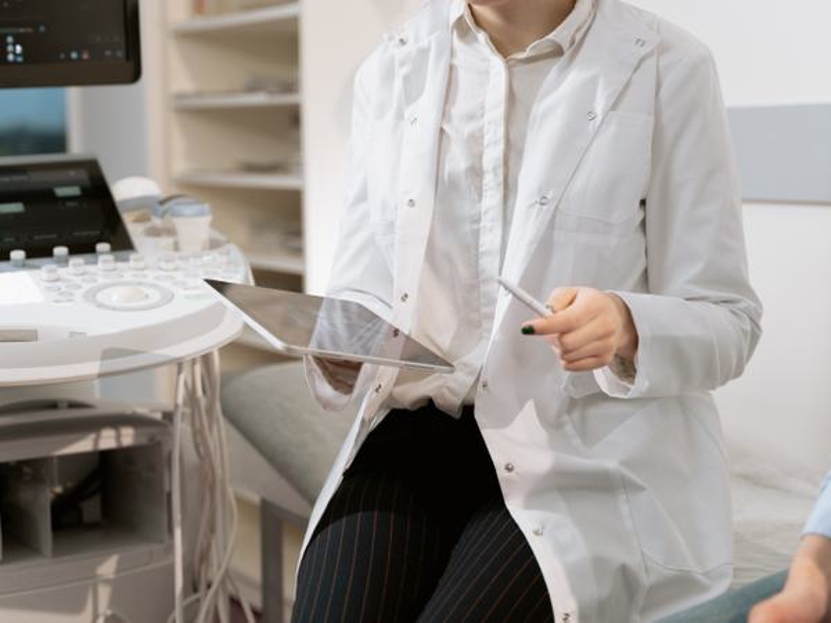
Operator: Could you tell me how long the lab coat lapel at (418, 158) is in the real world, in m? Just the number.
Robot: 0.37
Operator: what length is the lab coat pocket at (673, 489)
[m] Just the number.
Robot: 0.21
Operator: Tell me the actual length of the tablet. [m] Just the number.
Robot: 0.30
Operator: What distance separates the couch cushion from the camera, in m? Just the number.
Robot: 2.88
